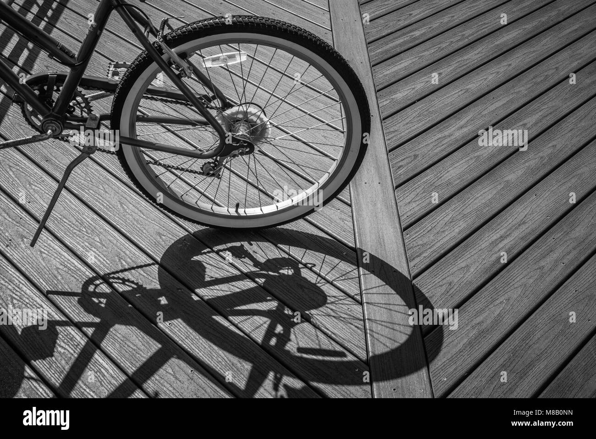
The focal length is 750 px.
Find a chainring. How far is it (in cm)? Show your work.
Position in the image: (72, 109)
Opposite edges: (21, 108), (90, 102)
Size in pixels = √((90 - 21)² + (108 - 102)²) = 69 px
Physical size ≈ 17.5 cm
Distance from the camera = focal length × physical size / size in pixels = 750 × 17.5 / 69 = 190.2 cm
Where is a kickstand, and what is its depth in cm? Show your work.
Position in the image: (60, 187)
Opposite edges: (30, 244), (86, 147)
Size in pixels = √((86 - 30)² + (244 - 147)²) = 112 px
Physical size ≈ 28.7 cm
Distance from the camera = focal length × physical size / size in pixels = 750 × 28.7 / 112 = 192.2 cm
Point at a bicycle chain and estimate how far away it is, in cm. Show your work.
Position in the image: (114, 153)
Opposite edges: (27, 119), (204, 175)
Size in pixels = √((204 - 27)² + (175 - 119)²) = 186 px
Physical size ≈ 48.0 cm
Distance from the camera = focal length × physical size / size in pixels = 750 × 48.0 / 186 = 193.5 cm
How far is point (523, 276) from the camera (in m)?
2.00
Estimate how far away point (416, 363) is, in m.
1.83
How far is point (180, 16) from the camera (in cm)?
275.2
